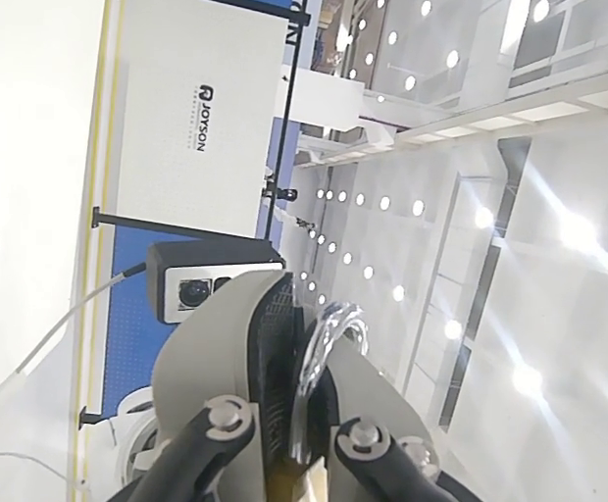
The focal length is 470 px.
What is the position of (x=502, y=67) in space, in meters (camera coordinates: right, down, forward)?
(2.744, -2.525, 6.843)

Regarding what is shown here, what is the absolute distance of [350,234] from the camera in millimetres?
9871

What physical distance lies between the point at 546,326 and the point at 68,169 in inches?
256.89

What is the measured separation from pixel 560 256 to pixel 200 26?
16.845 ft

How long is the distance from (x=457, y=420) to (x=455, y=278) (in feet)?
7.27

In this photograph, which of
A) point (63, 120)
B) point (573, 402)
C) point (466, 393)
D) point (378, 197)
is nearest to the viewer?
point (63, 120)

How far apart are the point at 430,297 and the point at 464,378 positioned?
4.598ft

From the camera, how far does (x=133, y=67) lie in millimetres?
3029

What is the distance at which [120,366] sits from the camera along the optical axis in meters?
3.29

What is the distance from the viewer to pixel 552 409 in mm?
5774

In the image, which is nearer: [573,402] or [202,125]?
[202,125]

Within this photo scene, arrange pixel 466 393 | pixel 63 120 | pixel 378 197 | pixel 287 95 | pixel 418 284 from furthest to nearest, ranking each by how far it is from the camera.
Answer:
pixel 378 197, pixel 418 284, pixel 466 393, pixel 287 95, pixel 63 120

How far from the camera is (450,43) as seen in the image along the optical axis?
7.86 metres

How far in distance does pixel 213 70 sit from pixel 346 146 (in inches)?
248.75

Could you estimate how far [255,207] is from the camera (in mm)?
3201

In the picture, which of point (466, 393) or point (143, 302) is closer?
point (143, 302)

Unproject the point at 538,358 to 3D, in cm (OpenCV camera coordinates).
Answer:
(312.0, 140.6, 605.6)

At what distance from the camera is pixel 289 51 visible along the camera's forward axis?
122.54 inches

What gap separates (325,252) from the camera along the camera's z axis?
1002.5 cm

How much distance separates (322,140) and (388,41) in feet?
6.98

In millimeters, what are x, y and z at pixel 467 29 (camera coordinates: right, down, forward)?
(2478, -3336, 7587)

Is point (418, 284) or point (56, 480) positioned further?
point (418, 284)

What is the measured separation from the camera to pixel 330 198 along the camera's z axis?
32.964 ft
